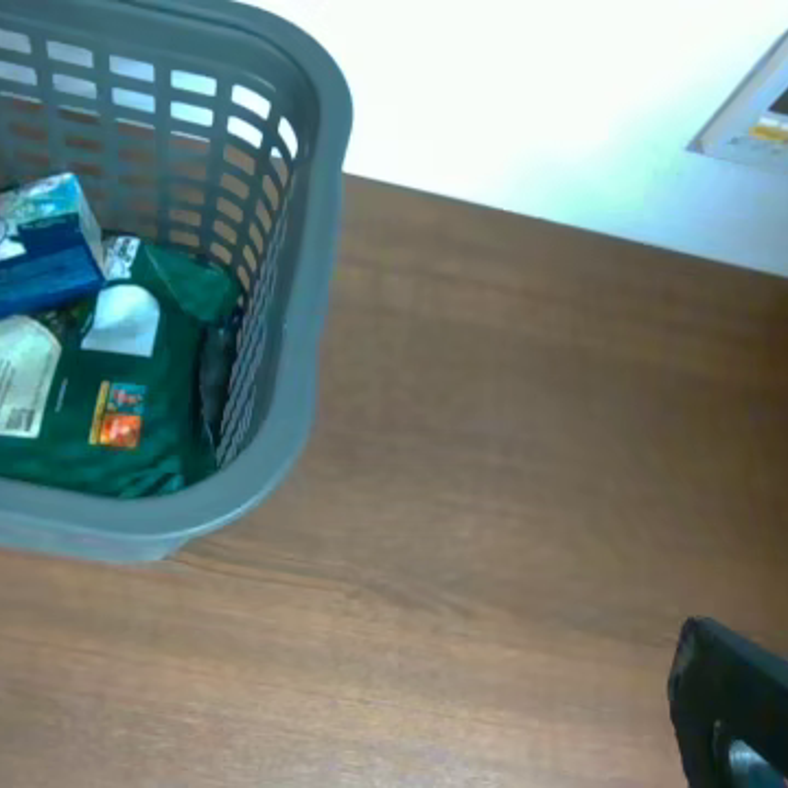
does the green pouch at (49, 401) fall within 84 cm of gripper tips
Yes
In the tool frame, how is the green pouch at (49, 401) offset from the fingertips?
17.1 cm to the left; 11.6 cm down; 32.3 cm forward
